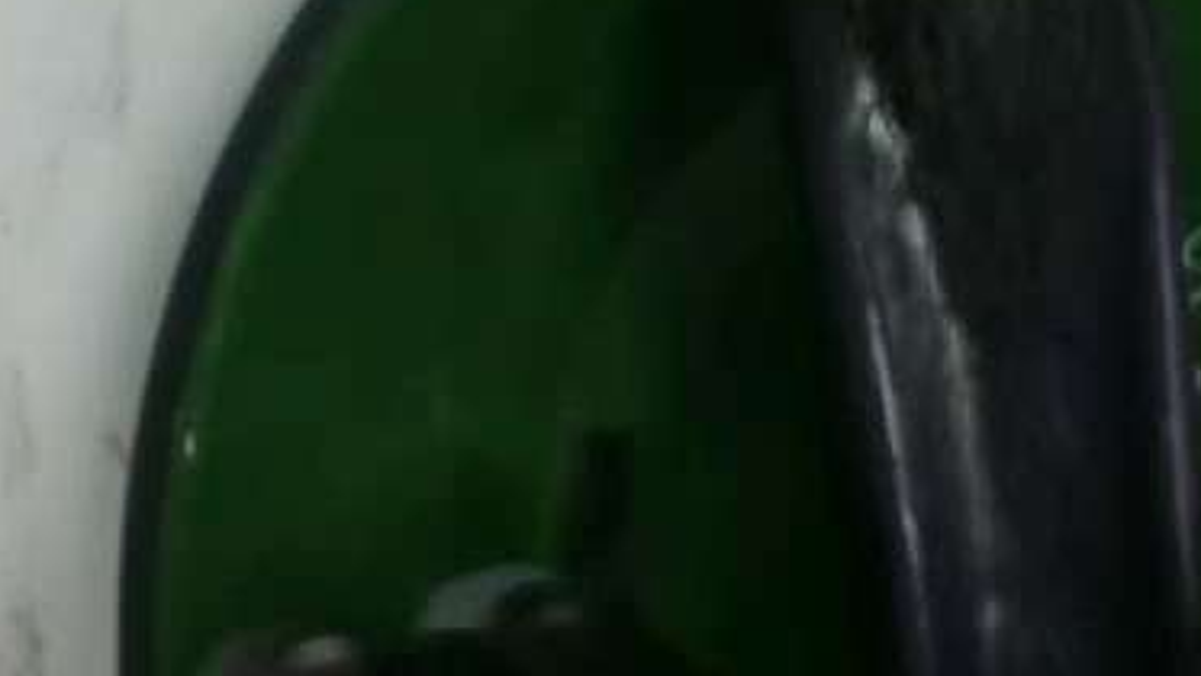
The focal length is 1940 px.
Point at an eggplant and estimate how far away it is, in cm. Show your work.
Location: (996, 262)
Edge pixels: (836, 323), (1181, 278)
Span in pixels = √((1181 - 836)² + (323 - 278)²) = 348 px
Physical span ≈ 3.4 cm
Depth = focal length × physical span / span in pixels = 1940 × 3.4 / 348 = 19.0 cm
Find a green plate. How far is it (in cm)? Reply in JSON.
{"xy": [413, 226], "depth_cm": 21.8}
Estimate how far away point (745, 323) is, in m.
0.222
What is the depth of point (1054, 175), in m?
0.192
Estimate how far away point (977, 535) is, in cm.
18.9
